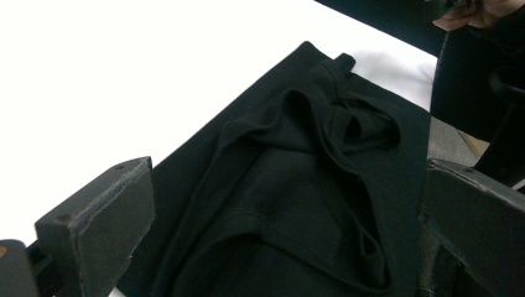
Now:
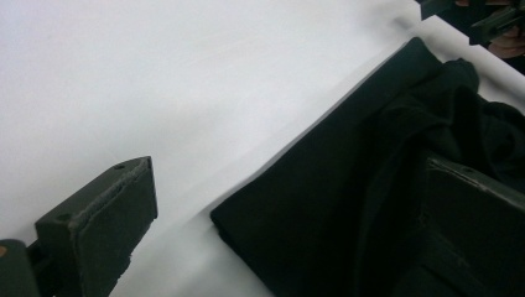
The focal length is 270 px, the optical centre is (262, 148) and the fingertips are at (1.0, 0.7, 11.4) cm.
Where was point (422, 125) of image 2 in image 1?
[236, 135]
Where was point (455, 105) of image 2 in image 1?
[282, 110]
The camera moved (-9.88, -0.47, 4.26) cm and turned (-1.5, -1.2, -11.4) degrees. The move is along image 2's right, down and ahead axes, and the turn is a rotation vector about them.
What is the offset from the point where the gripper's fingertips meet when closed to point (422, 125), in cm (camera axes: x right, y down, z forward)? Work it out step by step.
In image 1: (236, 135)
Lens distortion: small
Without the rotation = (236, 135) rotated by (1.5, 1.2, 11.4) degrees = (245, 124)
Shift in x = 245 - 422 = -177 px
Pixels from centre = 245 - 262 = -17 px
Depth = (focal length * move right - pixels from centre * move ahead) / shift = (270 * (-9.88) - (-17) * 4.26) / (-177) = (-2667.6 - (-72.42)) / (-177) = -2595.18 / (-177) = 14.7 cm
Right of the camera = (x - centre x) * depth / focal length = (422 - 262) * 14.7 / 270 = 8.7 cm
Down from the camera = (y - centre y) * depth / focal length = (125 - 148) * 14.7 / 270 = -1.3 cm
Offset = (right, down, depth) - fingertips = (8.7, -1.3, 14.7) - (1.0, 0.7, 11.4) = (7.7, -2.0, 3.3) cm
Would the fingertips close on that exact spot? no
